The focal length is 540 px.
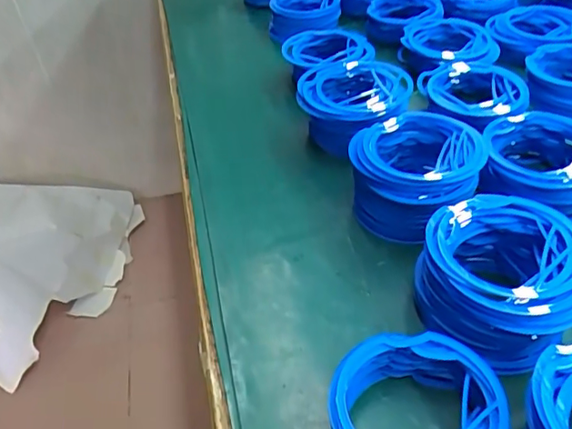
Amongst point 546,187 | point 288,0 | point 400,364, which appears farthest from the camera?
point 288,0

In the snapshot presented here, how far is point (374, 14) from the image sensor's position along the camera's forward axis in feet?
2.529

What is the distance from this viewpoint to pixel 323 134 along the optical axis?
1.772 feet

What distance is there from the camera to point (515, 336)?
0.340 metres

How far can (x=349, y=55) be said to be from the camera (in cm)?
63.1

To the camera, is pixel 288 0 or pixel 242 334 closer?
pixel 242 334

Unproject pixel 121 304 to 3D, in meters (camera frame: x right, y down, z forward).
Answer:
(-0.428, 0.235, 1.409)

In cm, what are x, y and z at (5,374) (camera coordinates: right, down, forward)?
(-62.5, 35.8, 121.1)

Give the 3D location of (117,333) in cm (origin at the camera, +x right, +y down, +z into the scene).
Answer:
(-42.0, 29.7, 135.5)

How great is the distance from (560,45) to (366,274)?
39.9cm

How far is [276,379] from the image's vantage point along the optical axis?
1.186 ft

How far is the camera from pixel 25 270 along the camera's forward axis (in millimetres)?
1310

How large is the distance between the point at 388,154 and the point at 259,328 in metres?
0.198

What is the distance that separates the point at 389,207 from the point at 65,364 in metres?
1.070

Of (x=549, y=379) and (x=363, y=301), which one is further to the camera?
(x=363, y=301)

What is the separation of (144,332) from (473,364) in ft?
3.751

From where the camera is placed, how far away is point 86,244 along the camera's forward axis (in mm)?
1445

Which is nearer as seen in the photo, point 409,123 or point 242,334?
point 242,334

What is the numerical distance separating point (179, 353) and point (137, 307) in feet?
0.715

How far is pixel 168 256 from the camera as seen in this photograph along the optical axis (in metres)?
1.499

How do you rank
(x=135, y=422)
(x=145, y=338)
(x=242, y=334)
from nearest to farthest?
(x=242, y=334)
(x=135, y=422)
(x=145, y=338)

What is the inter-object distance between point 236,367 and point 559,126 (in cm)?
36.0

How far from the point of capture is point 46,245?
1355 millimetres
